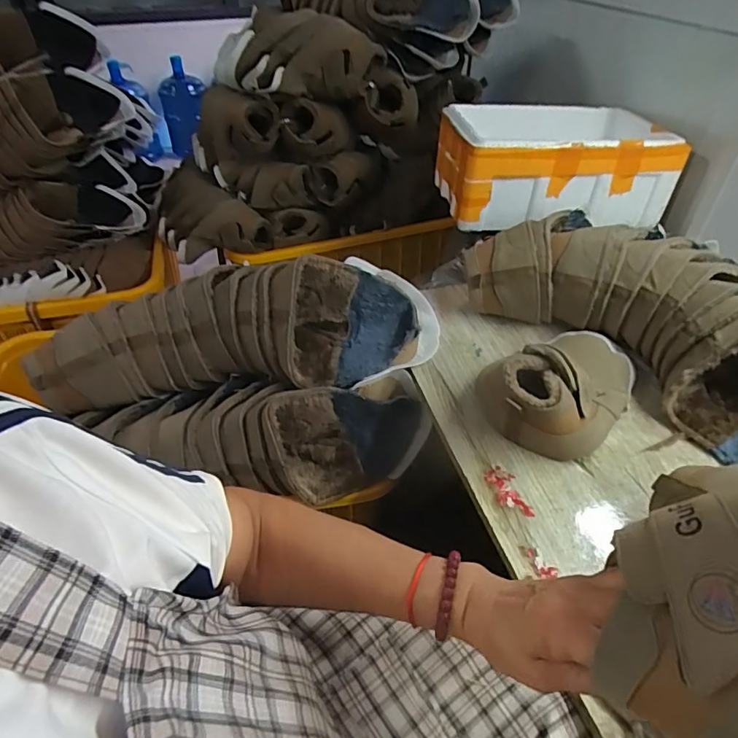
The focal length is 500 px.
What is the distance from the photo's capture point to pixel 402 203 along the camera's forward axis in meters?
1.472

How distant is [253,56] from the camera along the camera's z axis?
1.102 m

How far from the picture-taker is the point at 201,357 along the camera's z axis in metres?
0.764

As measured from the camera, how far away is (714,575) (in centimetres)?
23.6

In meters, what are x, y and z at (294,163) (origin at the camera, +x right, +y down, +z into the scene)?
(-0.192, -0.532, 1.287)

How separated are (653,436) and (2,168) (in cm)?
139.7

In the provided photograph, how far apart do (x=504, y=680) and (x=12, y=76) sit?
1.529 metres

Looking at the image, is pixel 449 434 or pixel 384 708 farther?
pixel 449 434

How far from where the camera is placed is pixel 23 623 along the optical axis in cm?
17.5

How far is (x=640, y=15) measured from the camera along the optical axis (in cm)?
108.6

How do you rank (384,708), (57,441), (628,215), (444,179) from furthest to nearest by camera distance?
(444,179) → (628,215) → (384,708) → (57,441)

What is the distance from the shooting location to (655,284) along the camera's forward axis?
69.0cm

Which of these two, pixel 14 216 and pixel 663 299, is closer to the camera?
pixel 663 299

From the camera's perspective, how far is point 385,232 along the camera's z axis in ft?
4.603

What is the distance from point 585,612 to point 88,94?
1485 millimetres

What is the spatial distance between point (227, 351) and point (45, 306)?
0.687 metres

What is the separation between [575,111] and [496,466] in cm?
91.9

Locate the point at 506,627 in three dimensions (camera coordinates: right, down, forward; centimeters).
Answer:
(8.4, 15.8, 30.4)

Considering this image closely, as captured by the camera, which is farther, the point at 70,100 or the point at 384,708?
the point at 70,100

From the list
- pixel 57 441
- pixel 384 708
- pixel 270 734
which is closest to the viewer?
pixel 57 441

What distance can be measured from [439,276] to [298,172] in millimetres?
506

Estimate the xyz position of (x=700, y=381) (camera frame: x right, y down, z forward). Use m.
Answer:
(0.443, 0.016, 0.663)

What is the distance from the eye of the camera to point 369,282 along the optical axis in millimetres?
724
